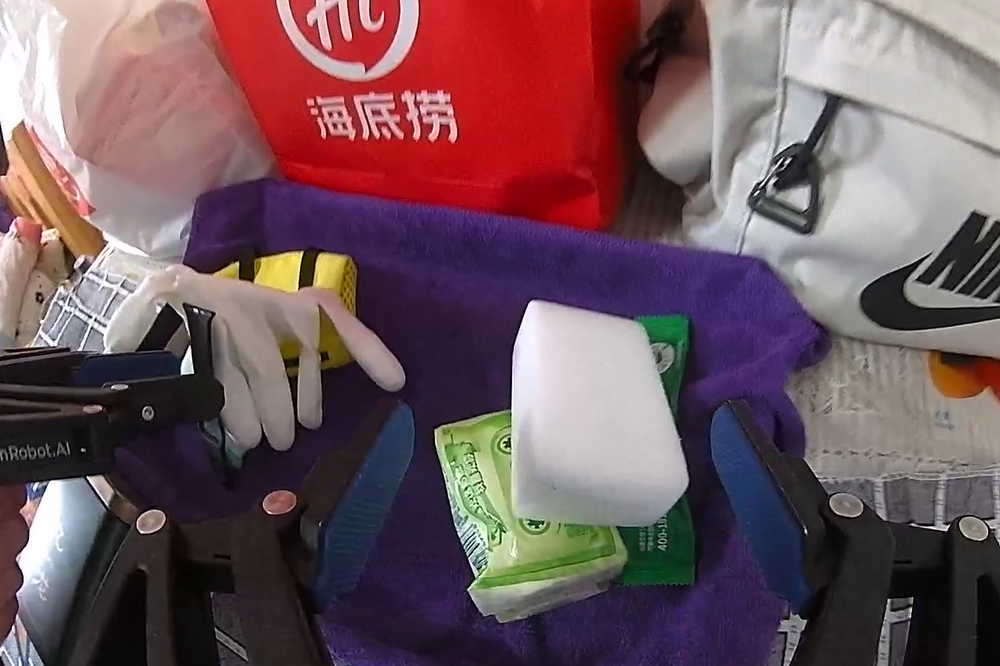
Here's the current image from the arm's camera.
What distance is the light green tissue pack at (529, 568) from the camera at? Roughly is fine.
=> 13 cm
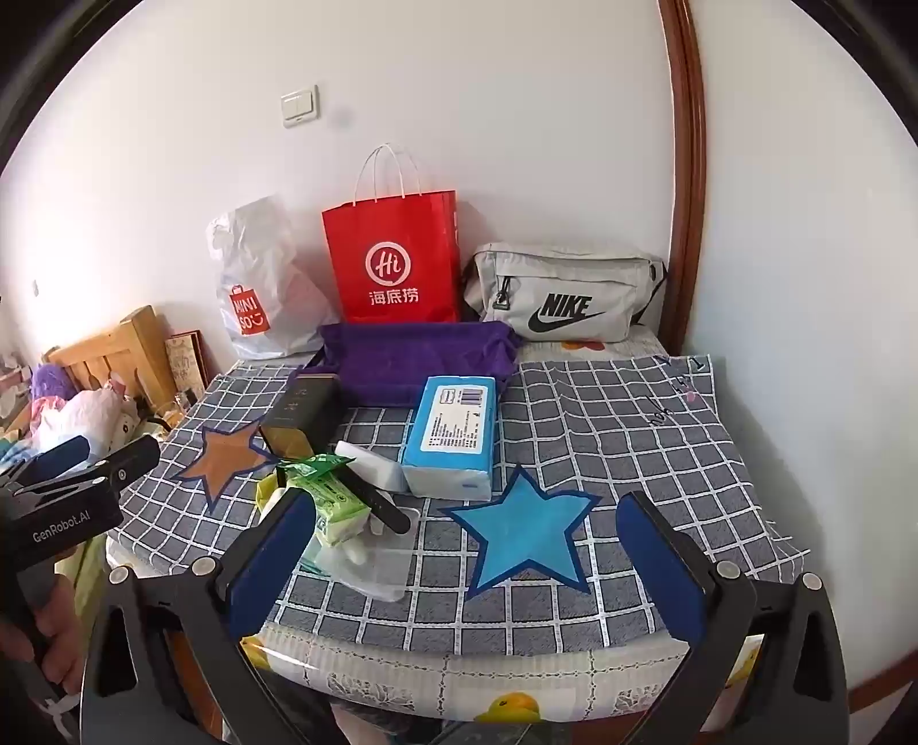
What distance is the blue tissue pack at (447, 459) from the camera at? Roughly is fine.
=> 35 cm
